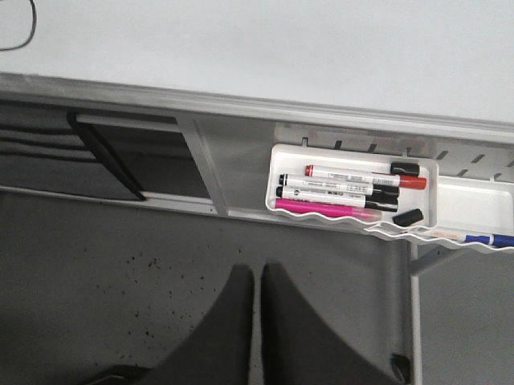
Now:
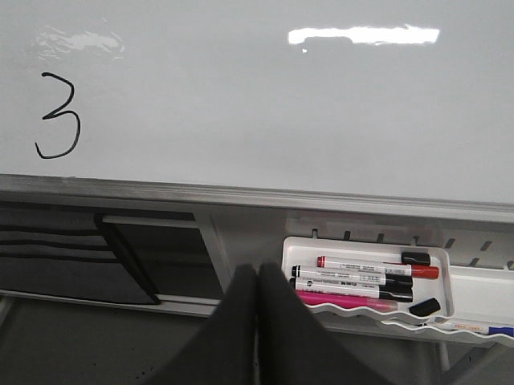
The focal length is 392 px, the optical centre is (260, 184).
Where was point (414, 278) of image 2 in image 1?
[401, 188]
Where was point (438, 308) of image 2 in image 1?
[421, 218]
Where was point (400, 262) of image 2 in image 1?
[389, 173]
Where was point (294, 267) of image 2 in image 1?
[281, 176]
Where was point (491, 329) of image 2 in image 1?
[468, 237]
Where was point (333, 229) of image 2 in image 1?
[324, 138]
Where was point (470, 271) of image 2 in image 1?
[457, 181]
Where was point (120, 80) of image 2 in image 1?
out of view
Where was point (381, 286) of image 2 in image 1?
[367, 196]
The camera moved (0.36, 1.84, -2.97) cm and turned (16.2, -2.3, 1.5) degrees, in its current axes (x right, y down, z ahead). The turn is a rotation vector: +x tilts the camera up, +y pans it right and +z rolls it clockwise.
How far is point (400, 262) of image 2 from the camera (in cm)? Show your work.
Match in image 1: (389, 173)
Lens distortion: small
Corrected for the turn = (389, 173) rotated by (-16.2, 2.3, -1.5) degrees = (412, 283)
Parallax in y = 283 - 262 = 21 px
Pixels from centre = 283 - 184 = 99 px
Depth = (focal length * move down - pixels from centre * move ahead) / parallax = (392 * 1.84 - 99 * (-2.97)) / 21 = (721.28 - (-294.03)) / 21 = 1015.31 / 21 = 48.3 cm
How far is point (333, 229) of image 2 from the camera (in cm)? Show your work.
Match in image 1: (324, 138)
Lens distortion: small
Corrected for the turn = (324, 138) rotated by (-16.2, 2.3, -1.5) degrees = (341, 248)
Parallax in y = 248 - 229 = 19 px
Pixels from centre = 248 - 184 = 64 px
Depth = (focal length * move down - pixels from centre * move ahead) / parallax = (392 * 1.84 - 64 * (-2.97)) / 19 = (721.28 - (-190.08)) / 19 = 911.36 / 19 = 48.0 cm
